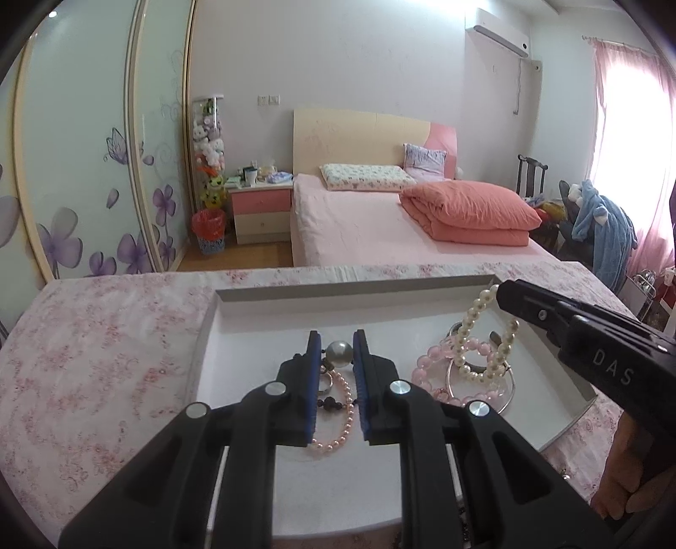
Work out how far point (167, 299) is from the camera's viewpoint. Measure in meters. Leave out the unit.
0.261
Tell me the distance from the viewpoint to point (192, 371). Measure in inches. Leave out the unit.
6.0
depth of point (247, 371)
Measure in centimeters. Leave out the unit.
19.4
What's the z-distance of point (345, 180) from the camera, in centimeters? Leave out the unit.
163.2
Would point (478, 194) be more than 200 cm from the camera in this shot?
No
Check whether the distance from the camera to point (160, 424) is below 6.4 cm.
No
